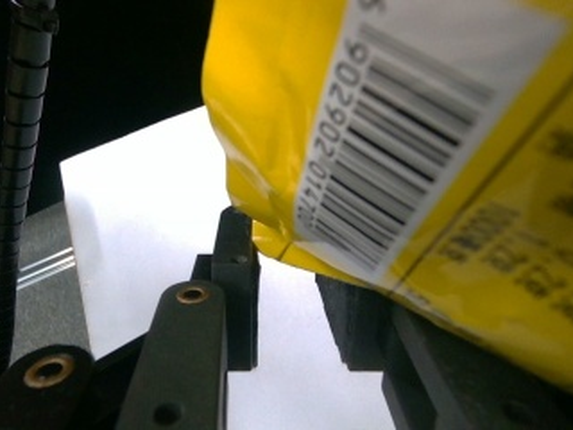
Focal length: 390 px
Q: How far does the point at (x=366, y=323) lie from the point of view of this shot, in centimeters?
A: 7.9
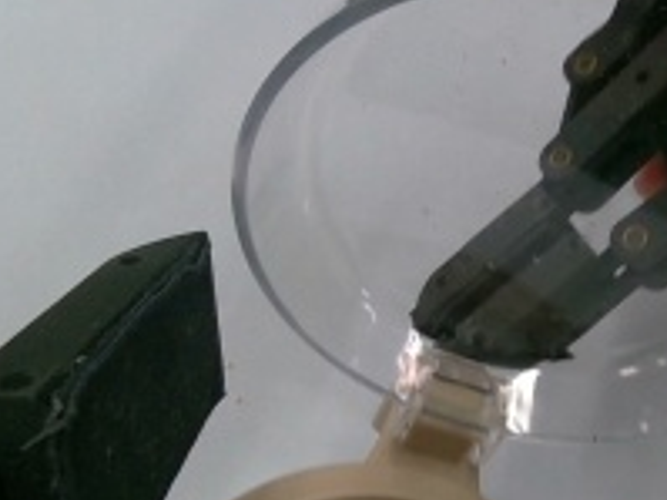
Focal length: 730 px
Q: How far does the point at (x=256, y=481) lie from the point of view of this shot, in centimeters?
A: 21.4
